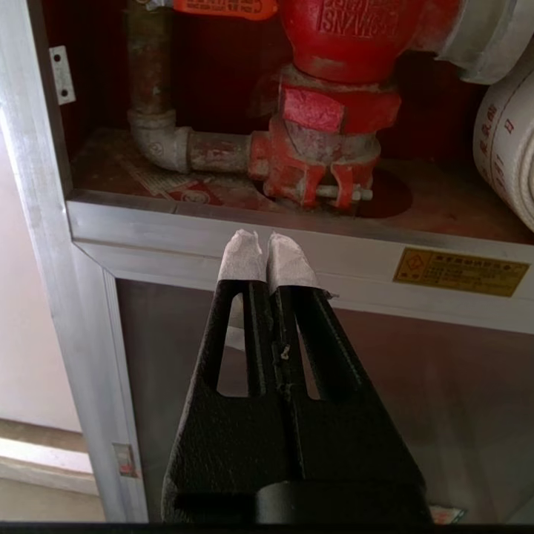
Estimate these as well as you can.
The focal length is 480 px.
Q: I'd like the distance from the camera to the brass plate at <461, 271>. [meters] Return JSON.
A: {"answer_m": 0.371}
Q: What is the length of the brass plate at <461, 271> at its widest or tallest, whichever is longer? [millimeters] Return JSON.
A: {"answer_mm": 94}
